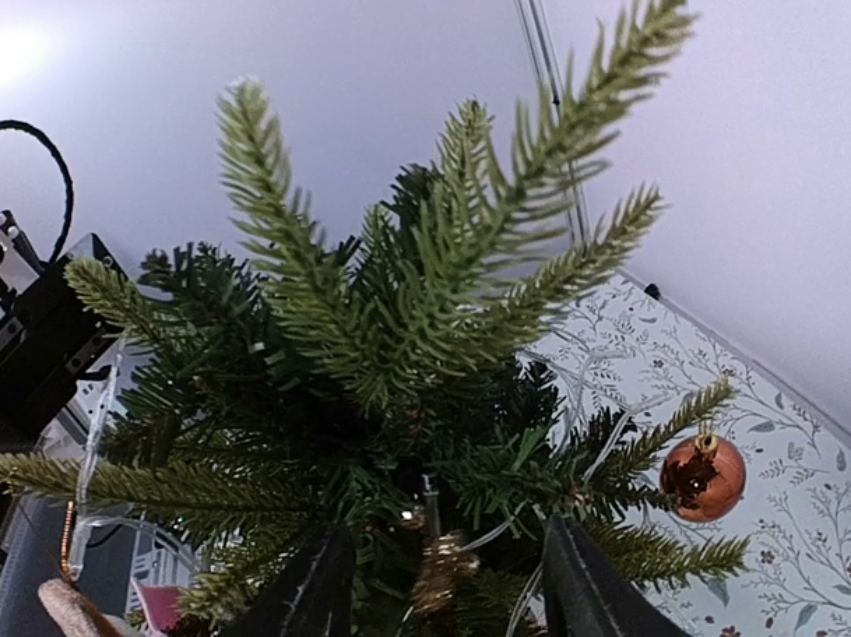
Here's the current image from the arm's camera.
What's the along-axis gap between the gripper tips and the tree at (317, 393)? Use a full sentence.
The forward offset of the tree at (317, 393) from the gripper's fingertips along the gripper's pointing direction is 42 millimetres.
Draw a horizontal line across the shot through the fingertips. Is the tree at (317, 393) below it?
No.
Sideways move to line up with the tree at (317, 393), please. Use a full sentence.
The left-right offset of the tree at (317, 393) with respect to the end effector is 35 millimetres to the left.
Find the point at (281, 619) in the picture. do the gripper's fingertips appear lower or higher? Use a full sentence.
In the picture, the gripper's fingertips appear higher than the point at (281, 619).
